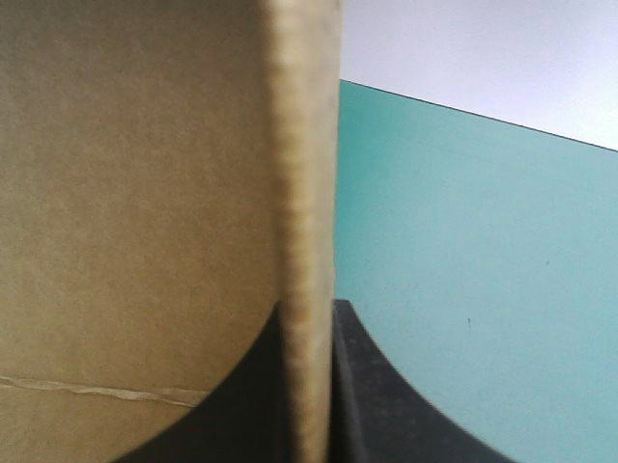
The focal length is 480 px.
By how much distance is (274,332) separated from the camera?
9.9 centimetres

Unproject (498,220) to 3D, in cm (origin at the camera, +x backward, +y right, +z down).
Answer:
(-44.0, 17.5, 1.0)

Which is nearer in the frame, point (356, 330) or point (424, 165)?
point (356, 330)

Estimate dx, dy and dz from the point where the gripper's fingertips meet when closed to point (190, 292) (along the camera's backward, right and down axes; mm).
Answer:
(-45, -42, -3)

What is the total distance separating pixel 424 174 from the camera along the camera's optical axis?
475 mm

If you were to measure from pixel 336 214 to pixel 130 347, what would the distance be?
1.008 ft

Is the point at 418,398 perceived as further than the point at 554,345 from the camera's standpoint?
No

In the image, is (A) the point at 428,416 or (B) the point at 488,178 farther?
(B) the point at 488,178

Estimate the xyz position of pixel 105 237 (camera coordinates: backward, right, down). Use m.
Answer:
(-0.166, -0.070, 0.010)

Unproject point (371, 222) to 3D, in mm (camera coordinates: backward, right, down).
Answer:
(-457, 61, 13)

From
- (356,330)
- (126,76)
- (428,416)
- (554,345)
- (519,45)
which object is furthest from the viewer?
(519,45)

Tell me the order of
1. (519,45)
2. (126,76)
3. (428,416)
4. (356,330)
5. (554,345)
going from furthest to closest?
(519,45), (554,345), (126,76), (356,330), (428,416)

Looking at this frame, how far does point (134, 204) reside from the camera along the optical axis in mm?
161

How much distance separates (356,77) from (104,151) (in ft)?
1.379

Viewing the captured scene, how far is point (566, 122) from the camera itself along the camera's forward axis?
477 mm

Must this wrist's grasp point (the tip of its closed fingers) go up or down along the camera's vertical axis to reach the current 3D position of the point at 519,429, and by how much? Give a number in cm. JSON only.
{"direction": "down", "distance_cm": 13.2}

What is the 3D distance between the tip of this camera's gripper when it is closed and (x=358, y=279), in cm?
31.4

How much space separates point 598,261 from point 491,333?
4.47 inches

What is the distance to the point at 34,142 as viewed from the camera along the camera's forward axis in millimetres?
160

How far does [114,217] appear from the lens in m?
0.163

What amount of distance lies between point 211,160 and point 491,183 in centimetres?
36.7

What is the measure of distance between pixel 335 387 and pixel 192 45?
0.111m

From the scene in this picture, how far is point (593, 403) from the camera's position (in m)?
0.360

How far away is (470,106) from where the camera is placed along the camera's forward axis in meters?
0.501

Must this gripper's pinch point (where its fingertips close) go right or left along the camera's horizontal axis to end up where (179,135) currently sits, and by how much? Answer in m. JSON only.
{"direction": "left", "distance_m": 0.043}

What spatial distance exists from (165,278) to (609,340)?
14.44 inches

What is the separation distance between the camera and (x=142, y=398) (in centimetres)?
17.9
